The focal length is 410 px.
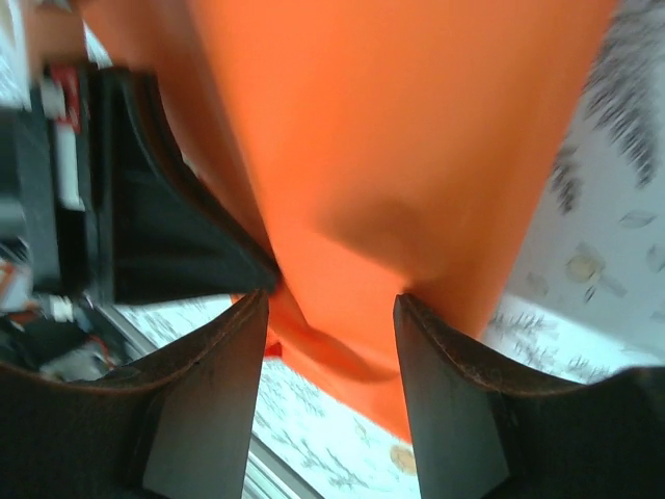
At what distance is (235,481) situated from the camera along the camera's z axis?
0.101 m

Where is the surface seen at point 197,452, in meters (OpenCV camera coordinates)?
(-0.025, 0.037, 0.074)

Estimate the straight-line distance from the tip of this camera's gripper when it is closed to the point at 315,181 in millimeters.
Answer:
54

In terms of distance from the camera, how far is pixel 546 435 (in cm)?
4.8

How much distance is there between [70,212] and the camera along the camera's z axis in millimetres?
157

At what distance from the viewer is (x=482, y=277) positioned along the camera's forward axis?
14.4 cm

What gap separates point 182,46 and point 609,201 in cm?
17.4

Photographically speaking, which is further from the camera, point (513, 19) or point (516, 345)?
point (516, 345)

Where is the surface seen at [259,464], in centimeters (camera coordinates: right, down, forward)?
(-6.5, 18.6, 35.0)

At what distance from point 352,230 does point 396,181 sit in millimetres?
30

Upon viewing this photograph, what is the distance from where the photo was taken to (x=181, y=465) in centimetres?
6.8

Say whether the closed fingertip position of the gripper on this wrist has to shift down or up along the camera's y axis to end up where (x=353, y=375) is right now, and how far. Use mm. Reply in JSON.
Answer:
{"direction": "down", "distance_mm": 42}

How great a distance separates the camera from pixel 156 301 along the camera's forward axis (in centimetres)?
19.3

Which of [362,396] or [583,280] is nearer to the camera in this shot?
[583,280]

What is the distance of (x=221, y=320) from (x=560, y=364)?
11.6 cm

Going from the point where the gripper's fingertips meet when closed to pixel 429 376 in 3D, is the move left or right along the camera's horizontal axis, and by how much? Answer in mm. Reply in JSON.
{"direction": "right", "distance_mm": 23}

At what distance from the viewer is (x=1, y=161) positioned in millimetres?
144

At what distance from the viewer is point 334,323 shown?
19.4 cm

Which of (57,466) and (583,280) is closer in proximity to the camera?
(57,466)

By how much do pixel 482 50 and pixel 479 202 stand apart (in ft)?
0.151

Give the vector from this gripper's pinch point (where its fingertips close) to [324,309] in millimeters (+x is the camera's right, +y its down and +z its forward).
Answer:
(-3, 10, 45)

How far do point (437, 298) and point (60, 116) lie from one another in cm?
15.0

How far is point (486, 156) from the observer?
12.8cm

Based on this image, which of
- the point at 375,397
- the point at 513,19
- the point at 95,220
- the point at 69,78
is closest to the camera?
the point at 513,19

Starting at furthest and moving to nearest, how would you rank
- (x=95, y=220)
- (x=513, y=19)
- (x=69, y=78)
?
(x=95, y=220), (x=69, y=78), (x=513, y=19)

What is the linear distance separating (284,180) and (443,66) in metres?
0.085

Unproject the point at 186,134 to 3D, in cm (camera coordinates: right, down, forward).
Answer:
(-7.4, -5.7, 20.4)
